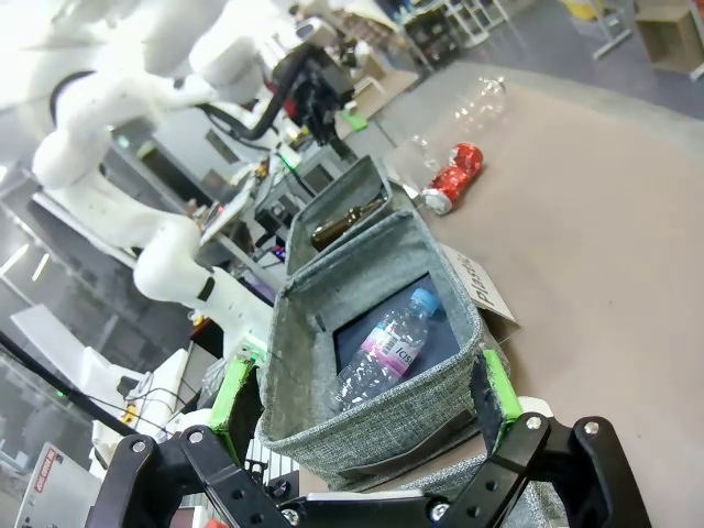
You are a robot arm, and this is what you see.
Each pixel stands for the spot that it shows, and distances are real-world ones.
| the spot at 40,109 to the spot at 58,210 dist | 0.90 m. |
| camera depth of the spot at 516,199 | 0.51 m. |
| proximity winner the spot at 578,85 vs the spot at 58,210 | The spot at 578,85. |
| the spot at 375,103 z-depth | 2.15 m. |
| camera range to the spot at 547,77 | 2.49 m. |
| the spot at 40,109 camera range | 2.36 m. |
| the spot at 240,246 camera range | 2.51 m. |
